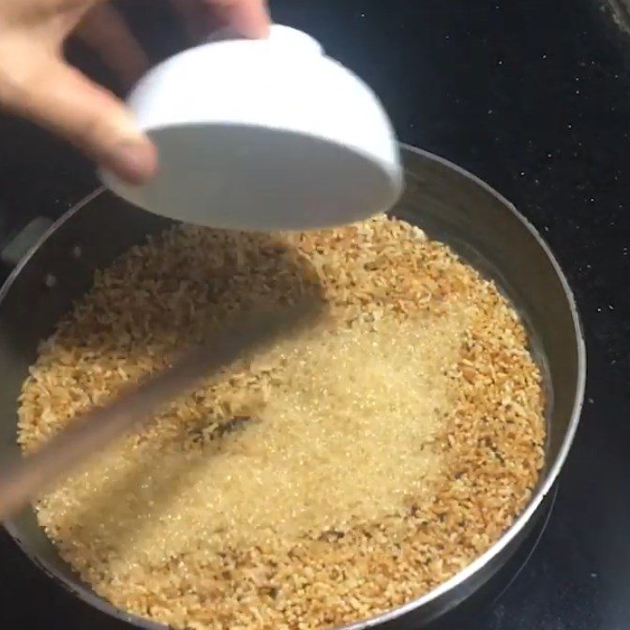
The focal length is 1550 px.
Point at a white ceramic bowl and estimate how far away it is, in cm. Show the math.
Position in the image: (263, 139)
Edge pixels: (137, 122), (398, 156)
Apparent size = √((398 - 137)² + (156 - 122)²) = 263 px
Real size ≈ 10.5 cm
Distance = focal length × real size / apparent size = 1550 × 10.5 / 263 = 61.9 cm
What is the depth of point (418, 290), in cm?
79.8
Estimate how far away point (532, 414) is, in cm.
74.6
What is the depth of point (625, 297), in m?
0.748
